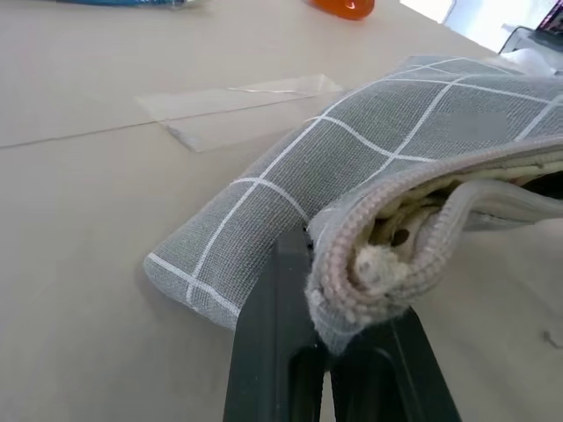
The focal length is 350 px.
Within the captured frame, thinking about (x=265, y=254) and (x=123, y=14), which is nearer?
(x=265, y=254)

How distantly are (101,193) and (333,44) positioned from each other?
1.096 ft

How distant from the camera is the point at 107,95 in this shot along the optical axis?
0.206m

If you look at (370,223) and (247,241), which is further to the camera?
(247,241)

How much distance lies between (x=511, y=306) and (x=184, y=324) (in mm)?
147

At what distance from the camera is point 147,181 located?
16.3 cm

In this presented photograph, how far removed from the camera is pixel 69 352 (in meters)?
0.101

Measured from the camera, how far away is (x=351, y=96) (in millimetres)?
131

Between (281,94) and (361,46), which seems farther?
(361,46)

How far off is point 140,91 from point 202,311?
0.551ft

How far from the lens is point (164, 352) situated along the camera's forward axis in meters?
0.106

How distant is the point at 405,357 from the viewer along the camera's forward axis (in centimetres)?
5.8

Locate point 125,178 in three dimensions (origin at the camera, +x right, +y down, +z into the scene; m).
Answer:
(-0.072, -0.016, 0.160)

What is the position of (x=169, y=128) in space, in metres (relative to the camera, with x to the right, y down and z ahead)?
(-0.064, -0.048, 0.198)

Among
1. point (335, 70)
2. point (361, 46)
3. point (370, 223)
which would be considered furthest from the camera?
point (361, 46)

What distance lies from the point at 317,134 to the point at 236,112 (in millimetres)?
122

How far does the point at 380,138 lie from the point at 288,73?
0.200 meters

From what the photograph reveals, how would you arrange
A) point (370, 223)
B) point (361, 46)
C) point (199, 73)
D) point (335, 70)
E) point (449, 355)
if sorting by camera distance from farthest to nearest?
point (361, 46)
point (335, 70)
point (199, 73)
point (449, 355)
point (370, 223)

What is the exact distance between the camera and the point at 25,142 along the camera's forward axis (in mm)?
161

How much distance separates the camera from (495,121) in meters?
0.110

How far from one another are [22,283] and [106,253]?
0.026 meters

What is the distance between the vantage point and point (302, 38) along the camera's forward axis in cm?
37.8

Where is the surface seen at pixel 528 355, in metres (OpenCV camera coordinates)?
(0.102, 0.059, 0.142)
